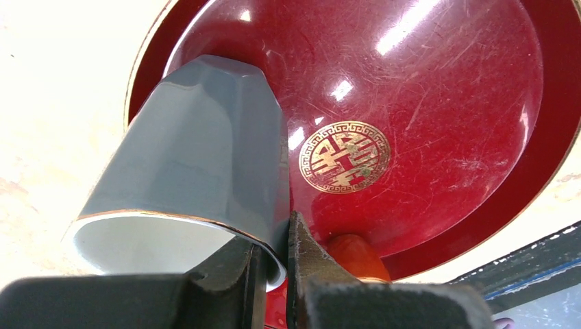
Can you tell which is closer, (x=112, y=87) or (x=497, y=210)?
(x=112, y=87)

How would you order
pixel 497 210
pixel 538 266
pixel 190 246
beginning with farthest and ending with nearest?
pixel 538 266 > pixel 497 210 > pixel 190 246

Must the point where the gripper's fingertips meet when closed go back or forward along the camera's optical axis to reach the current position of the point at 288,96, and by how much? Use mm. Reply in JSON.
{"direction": "forward", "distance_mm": 47}

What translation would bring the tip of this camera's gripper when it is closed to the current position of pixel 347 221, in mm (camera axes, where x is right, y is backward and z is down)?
(56, -126, 27)

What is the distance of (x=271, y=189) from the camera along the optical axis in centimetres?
10.5

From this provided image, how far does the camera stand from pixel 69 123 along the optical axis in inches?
8.07

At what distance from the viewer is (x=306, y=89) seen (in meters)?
0.192

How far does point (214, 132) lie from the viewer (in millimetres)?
106

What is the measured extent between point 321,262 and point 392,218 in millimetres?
209

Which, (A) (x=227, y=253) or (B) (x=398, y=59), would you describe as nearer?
(A) (x=227, y=253)

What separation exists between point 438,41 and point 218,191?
16.0 centimetres

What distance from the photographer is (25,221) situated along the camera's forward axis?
26.7cm

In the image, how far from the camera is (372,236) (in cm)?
28.7

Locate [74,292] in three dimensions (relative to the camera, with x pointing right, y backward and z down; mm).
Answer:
(-24, -32, 14)

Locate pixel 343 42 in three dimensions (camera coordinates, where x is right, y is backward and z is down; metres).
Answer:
(0.029, -0.174, -0.074)

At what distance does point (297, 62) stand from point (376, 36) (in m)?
0.049

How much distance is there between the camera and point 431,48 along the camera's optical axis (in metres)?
0.177

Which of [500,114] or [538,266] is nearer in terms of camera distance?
[500,114]

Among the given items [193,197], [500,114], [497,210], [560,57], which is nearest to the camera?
[193,197]

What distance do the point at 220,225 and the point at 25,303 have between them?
0.182ft

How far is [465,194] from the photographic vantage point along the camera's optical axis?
25.5 cm

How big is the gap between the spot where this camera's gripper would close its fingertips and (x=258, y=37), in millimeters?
103

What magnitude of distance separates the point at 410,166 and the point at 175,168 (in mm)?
192

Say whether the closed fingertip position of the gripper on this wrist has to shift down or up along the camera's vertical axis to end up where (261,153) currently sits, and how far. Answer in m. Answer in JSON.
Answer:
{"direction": "up", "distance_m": 0.030}

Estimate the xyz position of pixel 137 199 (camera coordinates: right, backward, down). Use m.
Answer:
(-0.046, -0.085, 0.009)

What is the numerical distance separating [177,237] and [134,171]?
38 millimetres

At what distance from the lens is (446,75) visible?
188 mm
